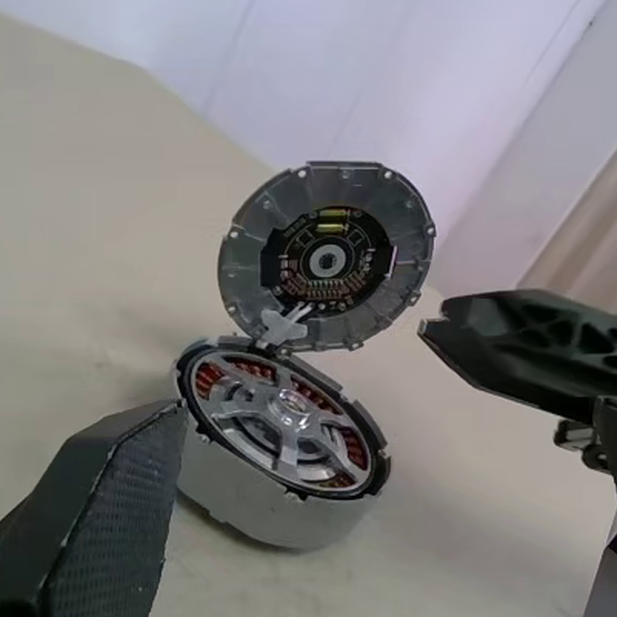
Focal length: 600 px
Q: Tell me the width of the lid near (326, 251) in the real world.
A: 7.7 centimetres
Q: Can you tell how far the lid near (326, 251) is from the camera?
A: 22.0 centimetres
